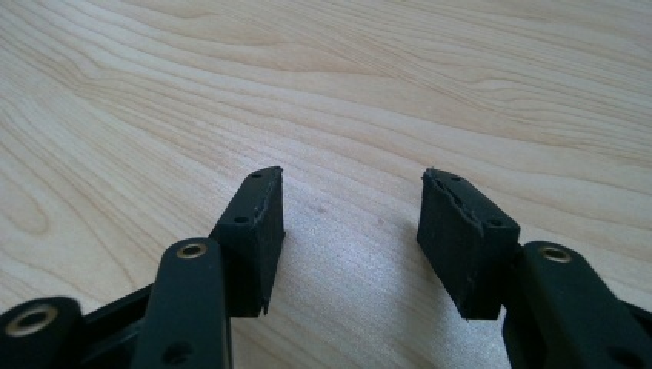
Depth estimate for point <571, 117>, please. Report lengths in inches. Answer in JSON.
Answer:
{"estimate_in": 5.5}
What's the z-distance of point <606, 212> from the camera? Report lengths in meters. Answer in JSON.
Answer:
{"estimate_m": 0.114}
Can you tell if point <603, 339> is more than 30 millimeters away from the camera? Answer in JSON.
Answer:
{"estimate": true}
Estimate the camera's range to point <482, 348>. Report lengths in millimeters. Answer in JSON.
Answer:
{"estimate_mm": 90}
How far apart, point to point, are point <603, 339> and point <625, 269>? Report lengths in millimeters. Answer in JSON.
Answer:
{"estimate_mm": 78}
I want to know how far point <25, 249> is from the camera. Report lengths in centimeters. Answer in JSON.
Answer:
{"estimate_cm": 10.4}
